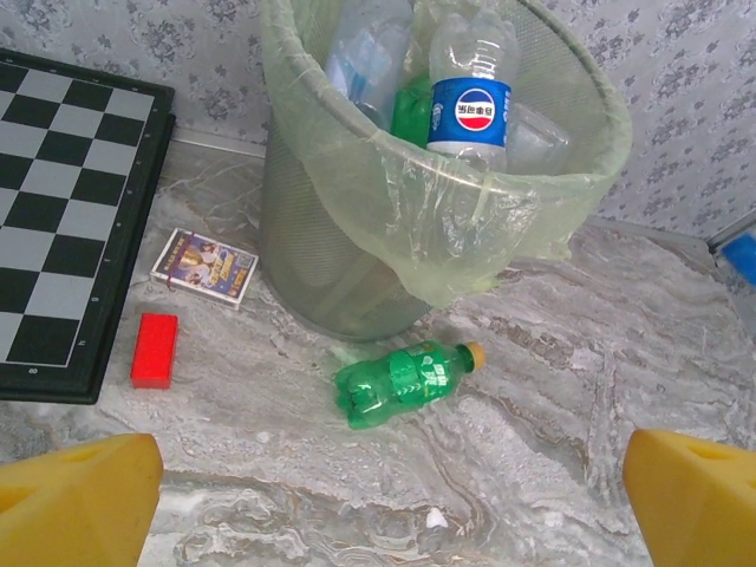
1. How wide does the hand have to open to take the green bottle? Round it.
2 inches
2. I'd like the real length of the green bottle, please.
A: 20 inches
B: 6 inches
C: 11 inches
D: 34 inches
B: 6 inches
3. Which of the two, the bench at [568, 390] or the green bottle, is further from the camera?
A: the green bottle
B: the bench
B: the bench
